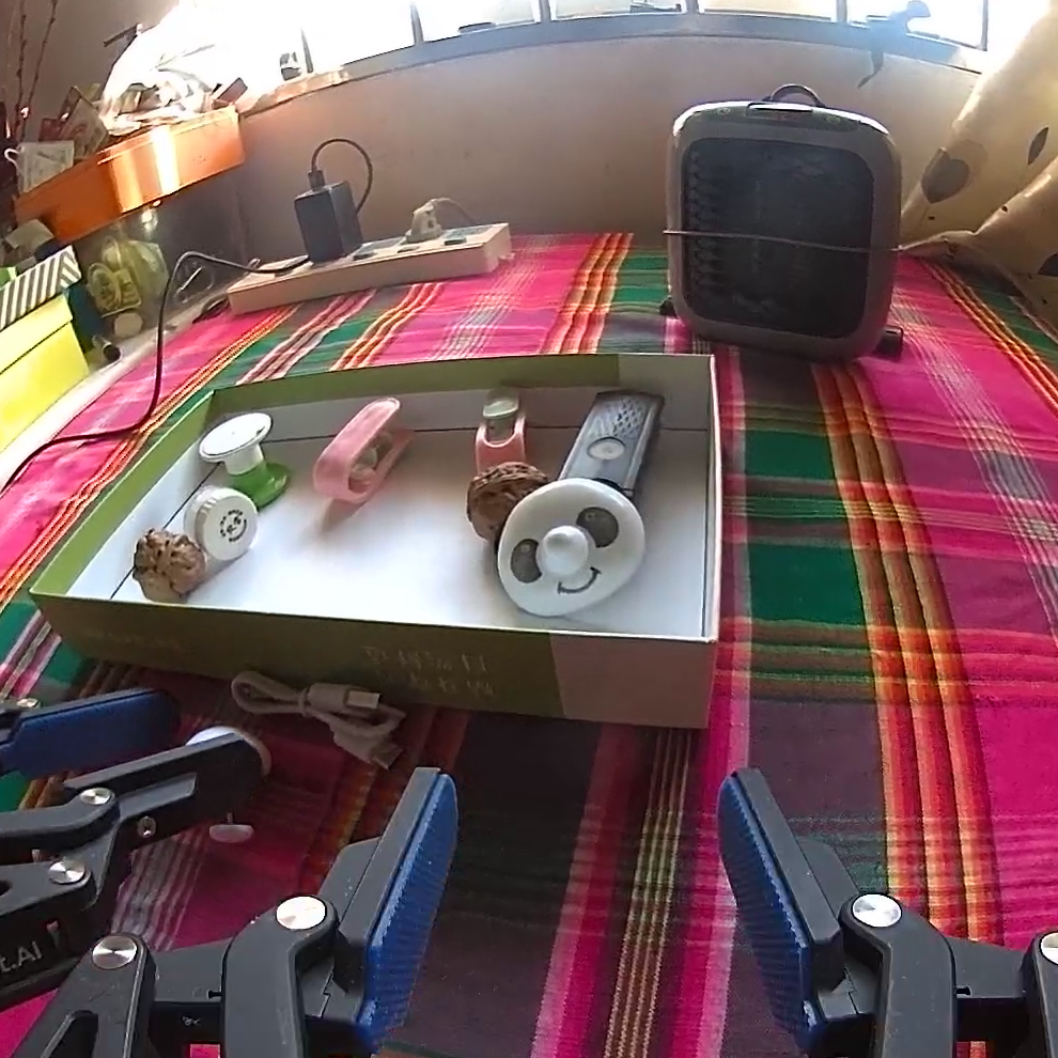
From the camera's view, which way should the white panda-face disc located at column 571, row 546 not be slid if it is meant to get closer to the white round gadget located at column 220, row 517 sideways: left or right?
right
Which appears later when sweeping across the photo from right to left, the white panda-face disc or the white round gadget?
the white round gadget
